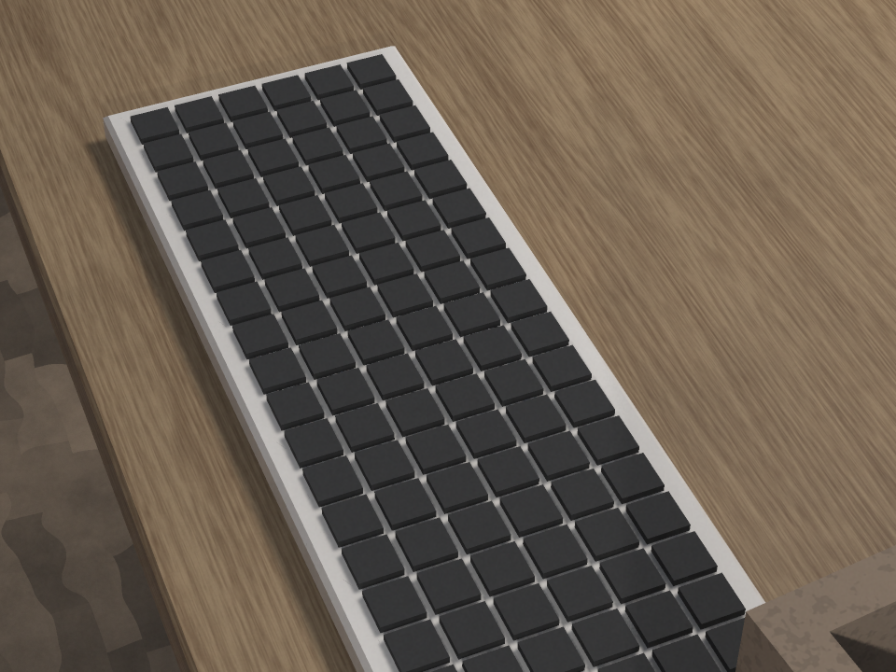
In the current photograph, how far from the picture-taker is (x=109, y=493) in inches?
72.60

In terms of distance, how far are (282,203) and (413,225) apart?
0.05 metres

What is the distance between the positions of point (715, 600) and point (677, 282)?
16.9 cm

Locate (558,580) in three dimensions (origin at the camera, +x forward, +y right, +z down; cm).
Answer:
(65.1, 3.6, 7.9)

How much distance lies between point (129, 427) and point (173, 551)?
0.06 metres

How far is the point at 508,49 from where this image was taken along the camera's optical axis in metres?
0.88

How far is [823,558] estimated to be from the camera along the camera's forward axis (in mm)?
679

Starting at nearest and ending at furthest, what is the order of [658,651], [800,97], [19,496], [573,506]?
[658,651] → [573,506] → [800,97] → [19,496]

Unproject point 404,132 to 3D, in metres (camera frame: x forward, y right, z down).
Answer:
(0.815, -0.018, -0.083)

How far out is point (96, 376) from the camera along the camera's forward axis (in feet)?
2.43

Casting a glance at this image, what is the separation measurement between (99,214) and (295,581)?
0.21 meters

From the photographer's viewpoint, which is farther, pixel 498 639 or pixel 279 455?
pixel 279 455

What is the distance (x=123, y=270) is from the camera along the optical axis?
30.73 inches

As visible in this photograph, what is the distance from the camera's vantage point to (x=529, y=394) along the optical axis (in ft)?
2.33

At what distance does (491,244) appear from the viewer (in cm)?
76.7

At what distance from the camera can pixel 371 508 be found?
2.206 ft
